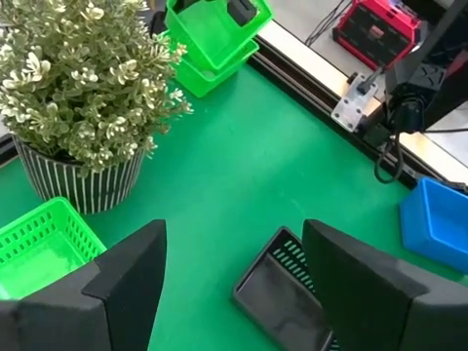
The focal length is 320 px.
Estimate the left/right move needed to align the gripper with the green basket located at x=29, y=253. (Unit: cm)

19.7 centimetres left

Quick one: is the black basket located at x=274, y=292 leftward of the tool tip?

No

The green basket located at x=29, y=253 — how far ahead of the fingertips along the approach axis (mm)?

187 millimetres

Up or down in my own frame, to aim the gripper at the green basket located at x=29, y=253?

Down

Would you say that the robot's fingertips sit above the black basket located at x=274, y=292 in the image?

Yes

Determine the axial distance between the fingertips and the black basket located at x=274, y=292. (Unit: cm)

22.4 centimetres

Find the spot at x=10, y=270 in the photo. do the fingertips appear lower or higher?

Higher

